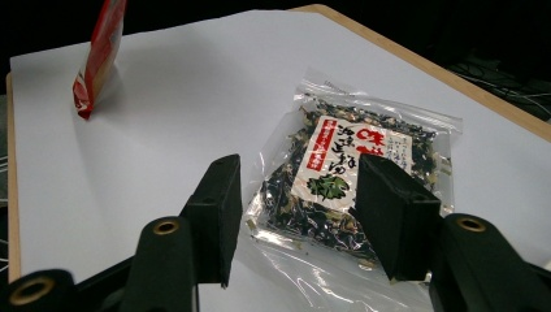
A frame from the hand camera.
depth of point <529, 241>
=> 23.7 cm
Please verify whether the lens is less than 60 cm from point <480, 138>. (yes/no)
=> yes
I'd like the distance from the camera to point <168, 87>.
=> 36.5 cm
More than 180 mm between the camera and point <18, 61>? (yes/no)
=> yes
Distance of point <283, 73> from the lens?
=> 39.9 cm
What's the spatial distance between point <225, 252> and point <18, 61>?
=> 49.2 cm
